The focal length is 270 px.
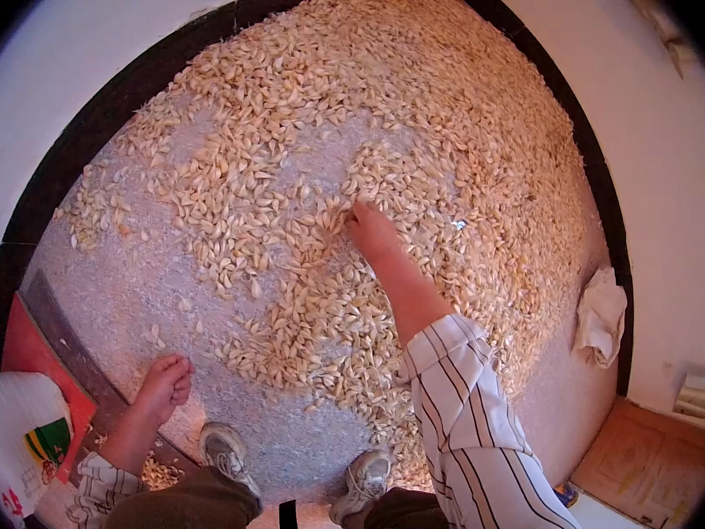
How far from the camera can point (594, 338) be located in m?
0.69

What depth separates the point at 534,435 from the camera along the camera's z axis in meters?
0.70

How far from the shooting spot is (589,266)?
0.78 m

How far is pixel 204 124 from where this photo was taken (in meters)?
0.38

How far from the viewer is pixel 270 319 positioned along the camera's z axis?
431 millimetres

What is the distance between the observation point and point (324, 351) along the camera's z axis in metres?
0.46

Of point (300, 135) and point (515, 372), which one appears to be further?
point (515, 372)

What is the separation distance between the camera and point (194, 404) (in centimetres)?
38.3

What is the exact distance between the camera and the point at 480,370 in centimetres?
22.9

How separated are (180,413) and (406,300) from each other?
454 mm

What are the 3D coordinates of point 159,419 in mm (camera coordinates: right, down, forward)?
(-264, 207, 253)

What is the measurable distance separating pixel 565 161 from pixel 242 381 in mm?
1146

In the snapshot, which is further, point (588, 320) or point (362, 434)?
point (588, 320)

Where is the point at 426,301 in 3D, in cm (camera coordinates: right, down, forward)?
(9.0, 4.4, 31.8)

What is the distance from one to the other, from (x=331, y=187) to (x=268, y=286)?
20.1 cm

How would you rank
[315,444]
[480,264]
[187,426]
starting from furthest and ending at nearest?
[480,264] > [315,444] > [187,426]

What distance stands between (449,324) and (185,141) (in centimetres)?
49.8

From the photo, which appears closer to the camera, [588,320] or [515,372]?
[515,372]

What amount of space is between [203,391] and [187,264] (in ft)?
0.75

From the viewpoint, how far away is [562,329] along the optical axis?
0.71 meters

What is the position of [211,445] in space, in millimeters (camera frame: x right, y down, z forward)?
(-256, 323, 359)

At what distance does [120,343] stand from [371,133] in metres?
0.61

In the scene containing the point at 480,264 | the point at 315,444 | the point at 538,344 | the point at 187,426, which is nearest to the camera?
the point at 187,426
